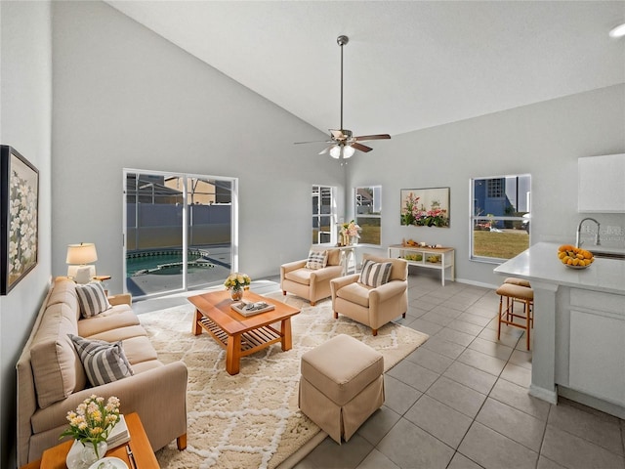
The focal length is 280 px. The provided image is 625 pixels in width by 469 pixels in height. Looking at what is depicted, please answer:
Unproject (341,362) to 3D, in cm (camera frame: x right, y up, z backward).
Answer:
(21, -92, -200)

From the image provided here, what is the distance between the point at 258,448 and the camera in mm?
1831

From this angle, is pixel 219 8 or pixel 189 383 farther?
pixel 219 8

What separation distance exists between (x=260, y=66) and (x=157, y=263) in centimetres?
720

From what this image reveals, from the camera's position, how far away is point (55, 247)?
390 cm

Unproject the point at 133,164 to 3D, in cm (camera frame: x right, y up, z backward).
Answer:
(-289, 113, -446)

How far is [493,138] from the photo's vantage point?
521 cm

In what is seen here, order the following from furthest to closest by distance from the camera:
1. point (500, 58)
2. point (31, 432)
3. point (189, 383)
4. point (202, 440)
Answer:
point (500, 58)
point (189, 383)
point (202, 440)
point (31, 432)

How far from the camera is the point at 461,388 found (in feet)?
8.00

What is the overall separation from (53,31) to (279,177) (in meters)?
4.05

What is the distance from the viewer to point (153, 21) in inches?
171

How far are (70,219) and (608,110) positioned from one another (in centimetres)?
802

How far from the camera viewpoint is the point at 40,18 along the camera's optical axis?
8.55 feet

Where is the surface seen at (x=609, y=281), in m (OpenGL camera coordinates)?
(2.24, -0.36, -2.09)

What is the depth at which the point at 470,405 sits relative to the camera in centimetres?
221

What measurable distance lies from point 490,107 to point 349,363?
207 inches

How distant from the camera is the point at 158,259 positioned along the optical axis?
9781mm

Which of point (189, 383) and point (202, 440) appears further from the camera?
point (189, 383)

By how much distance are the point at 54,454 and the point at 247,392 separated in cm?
134

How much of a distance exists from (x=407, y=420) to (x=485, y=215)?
15.6 feet

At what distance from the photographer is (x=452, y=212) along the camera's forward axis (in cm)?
586

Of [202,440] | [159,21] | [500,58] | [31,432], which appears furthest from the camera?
[159,21]

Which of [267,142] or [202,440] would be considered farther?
[267,142]
